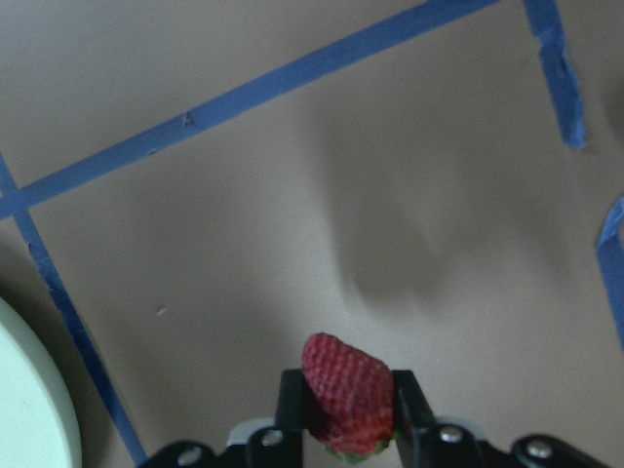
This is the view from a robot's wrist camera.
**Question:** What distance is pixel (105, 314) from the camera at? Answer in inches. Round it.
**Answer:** 9 inches

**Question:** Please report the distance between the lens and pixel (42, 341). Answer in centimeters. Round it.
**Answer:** 23 centimeters

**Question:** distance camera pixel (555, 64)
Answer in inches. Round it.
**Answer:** 6 inches

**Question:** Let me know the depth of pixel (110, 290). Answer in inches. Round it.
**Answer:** 9 inches

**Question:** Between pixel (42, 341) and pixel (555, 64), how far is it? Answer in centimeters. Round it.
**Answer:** 26 centimeters

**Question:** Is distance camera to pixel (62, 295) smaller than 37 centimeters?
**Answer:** Yes

